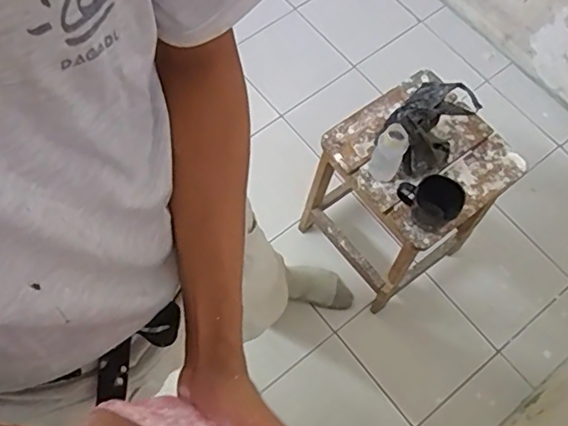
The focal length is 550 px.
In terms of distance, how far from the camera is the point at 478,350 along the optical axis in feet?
4.738

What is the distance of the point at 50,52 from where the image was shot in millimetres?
259

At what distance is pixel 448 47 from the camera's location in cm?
184.7

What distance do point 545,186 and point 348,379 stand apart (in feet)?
2.698

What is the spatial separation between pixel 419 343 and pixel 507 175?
0.574 metres

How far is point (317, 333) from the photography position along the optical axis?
1.474 m

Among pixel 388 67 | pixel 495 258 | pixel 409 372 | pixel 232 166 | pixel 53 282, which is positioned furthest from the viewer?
pixel 388 67

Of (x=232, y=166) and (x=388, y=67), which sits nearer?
(x=232, y=166)

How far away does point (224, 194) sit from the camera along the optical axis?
441mm

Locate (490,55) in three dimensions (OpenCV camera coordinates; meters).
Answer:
(0.672, -0.515, 1.814)

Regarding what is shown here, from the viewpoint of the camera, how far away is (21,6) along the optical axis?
0.233 m

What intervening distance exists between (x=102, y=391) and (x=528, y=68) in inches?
67.23

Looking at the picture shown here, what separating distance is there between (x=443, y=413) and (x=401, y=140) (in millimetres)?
783

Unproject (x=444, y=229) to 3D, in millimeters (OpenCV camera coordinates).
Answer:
(297, 31, 1030)

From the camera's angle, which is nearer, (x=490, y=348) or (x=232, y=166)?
(x=232, y=166)

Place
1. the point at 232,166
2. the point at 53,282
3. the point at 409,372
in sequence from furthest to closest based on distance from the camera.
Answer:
the point at 409,372 → the point at 232,166 → the point at 53,282

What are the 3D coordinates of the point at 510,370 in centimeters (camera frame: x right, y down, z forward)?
(58.2, 40.6, 143.3)

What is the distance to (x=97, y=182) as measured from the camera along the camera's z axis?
1.180ft

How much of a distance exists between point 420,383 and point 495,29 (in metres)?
1.130

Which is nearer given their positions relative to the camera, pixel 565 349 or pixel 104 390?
pixel 104 390

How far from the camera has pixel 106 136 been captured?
1.108 ft

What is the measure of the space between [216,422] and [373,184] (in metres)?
0.732

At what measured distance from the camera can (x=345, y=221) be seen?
161.6 centimetres
